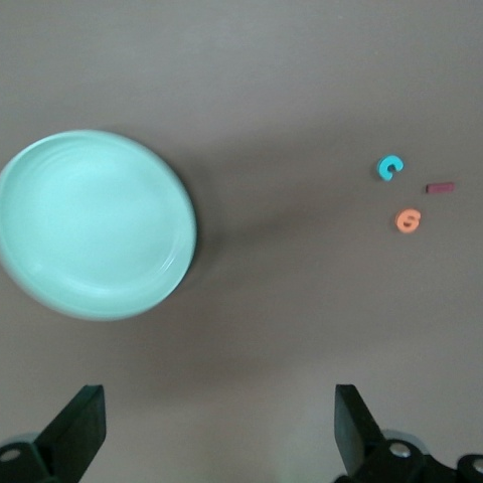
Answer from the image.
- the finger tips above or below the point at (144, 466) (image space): above
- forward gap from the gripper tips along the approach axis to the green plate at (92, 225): 25 centimeters
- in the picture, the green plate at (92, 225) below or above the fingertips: above
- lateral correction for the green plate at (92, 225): left
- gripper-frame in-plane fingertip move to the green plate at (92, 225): 15 centimeters left / 6 centimeters up
